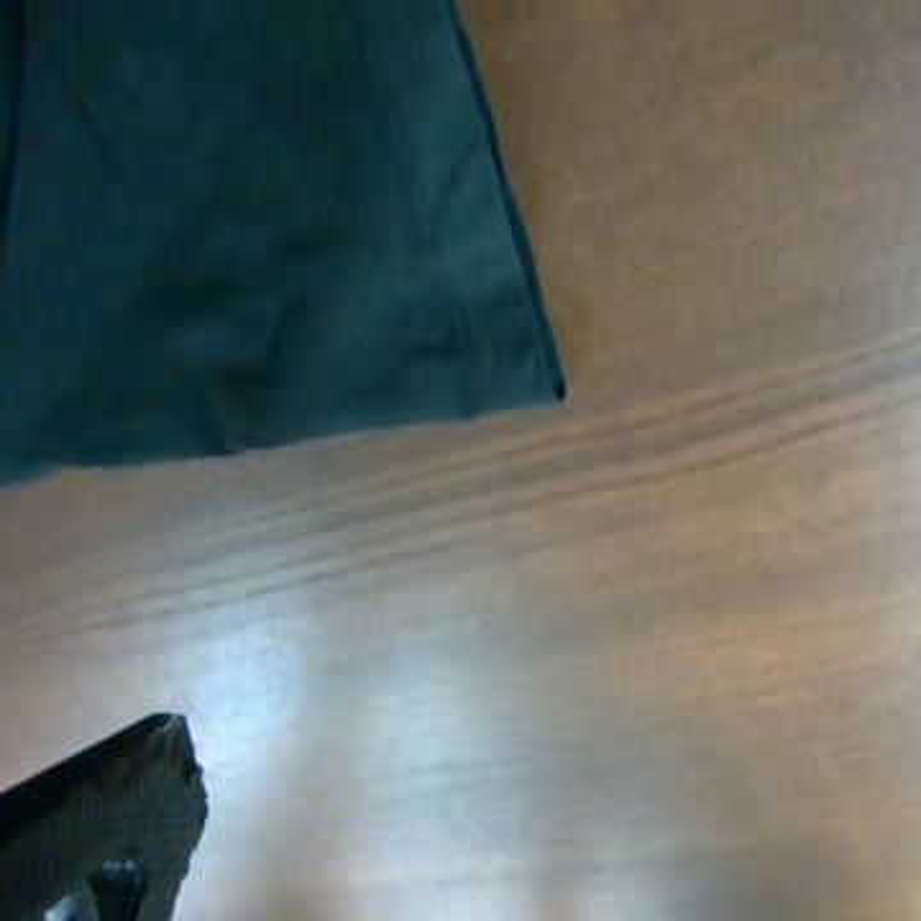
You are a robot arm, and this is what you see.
- What's the distance between the gripper's fingertips and the fabric at (152, 234)?
- 9.8 in
